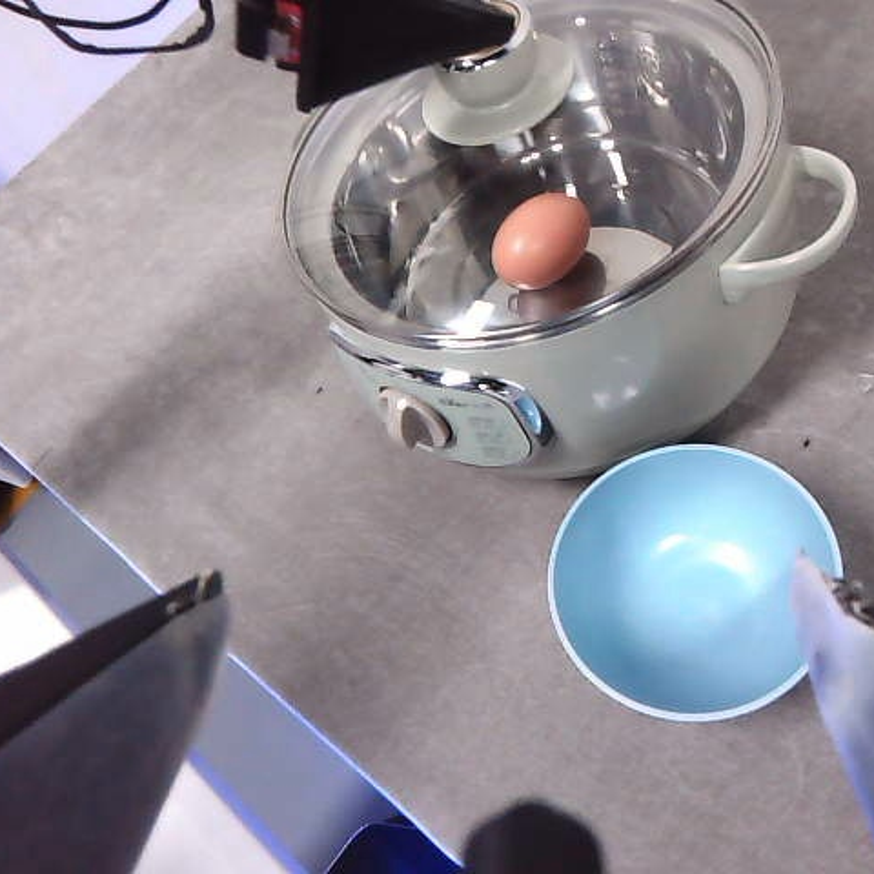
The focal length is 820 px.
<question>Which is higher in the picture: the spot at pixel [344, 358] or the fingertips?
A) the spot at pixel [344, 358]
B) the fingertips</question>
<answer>A) the spot at pixel [344, 358]</answer>
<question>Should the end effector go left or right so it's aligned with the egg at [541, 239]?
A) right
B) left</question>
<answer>A) right</answer>
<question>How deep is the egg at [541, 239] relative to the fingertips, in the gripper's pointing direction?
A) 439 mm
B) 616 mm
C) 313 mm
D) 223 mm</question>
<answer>C) 313 mm</answer>
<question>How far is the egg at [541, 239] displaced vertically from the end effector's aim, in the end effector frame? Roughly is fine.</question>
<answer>Up 14 mm</answer>
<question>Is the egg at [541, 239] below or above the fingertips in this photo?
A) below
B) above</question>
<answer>B) above</answer>
